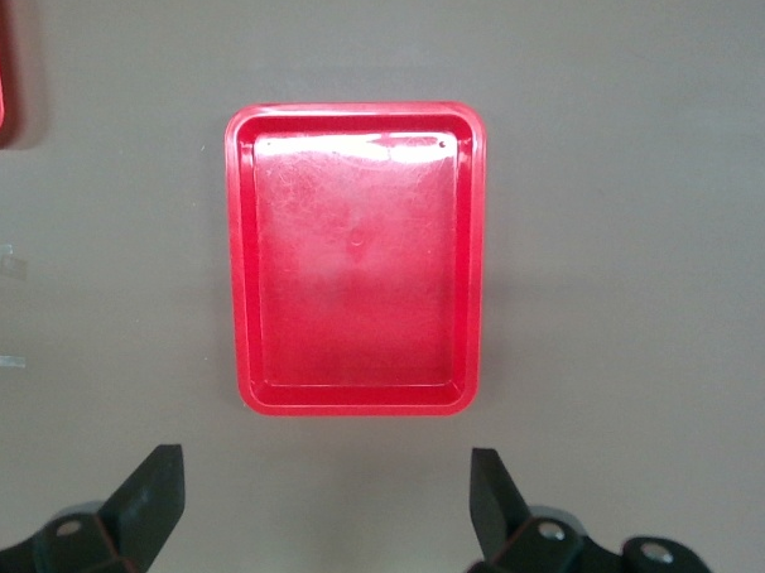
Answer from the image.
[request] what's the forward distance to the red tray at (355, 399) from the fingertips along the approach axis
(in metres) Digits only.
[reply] 0.374
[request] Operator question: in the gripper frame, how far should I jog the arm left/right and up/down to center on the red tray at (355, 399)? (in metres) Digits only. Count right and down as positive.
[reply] 0.004, 0.117
